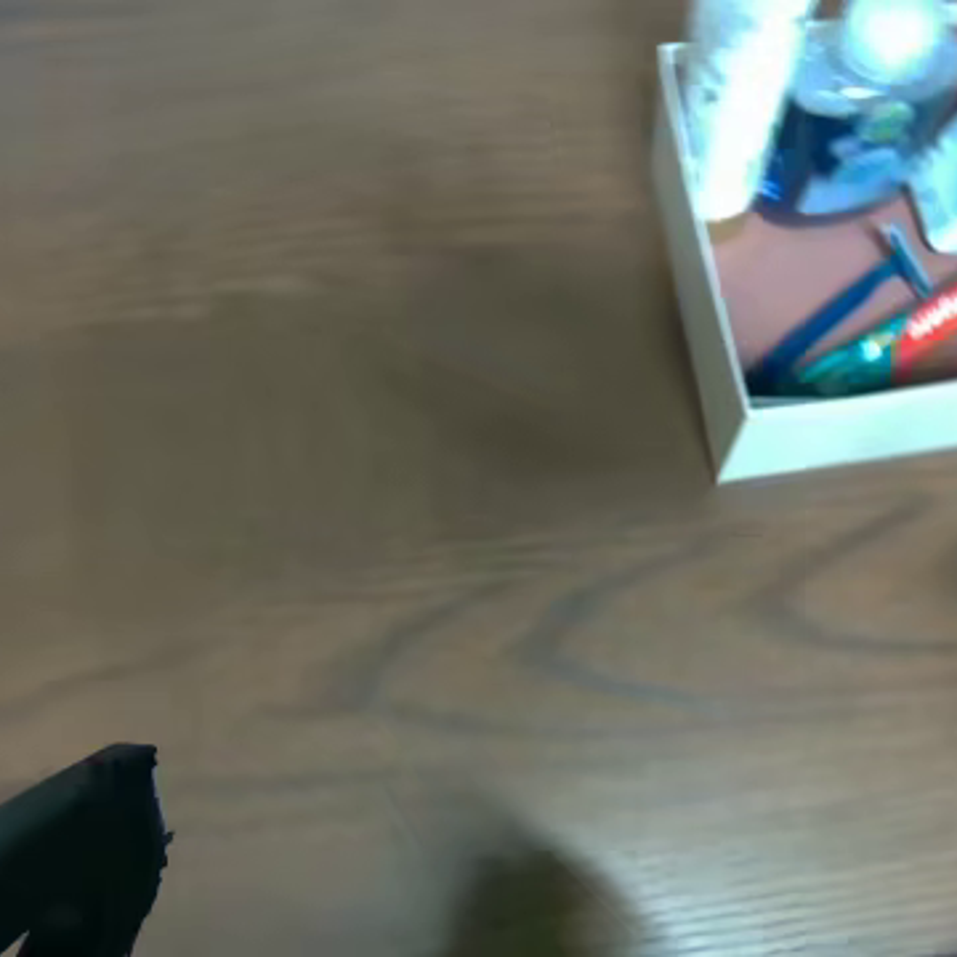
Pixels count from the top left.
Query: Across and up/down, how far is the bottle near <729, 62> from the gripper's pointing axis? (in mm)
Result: right: 70 mm and up: 71 mm
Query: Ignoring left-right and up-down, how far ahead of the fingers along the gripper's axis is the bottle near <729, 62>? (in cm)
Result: 31.5 cm
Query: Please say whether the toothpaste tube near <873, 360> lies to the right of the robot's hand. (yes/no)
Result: yes
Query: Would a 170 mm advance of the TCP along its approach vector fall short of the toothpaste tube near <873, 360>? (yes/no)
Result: yes
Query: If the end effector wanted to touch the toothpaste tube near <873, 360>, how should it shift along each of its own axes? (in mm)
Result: right: 158 mm, down: 63 mm and forward: 341 mm
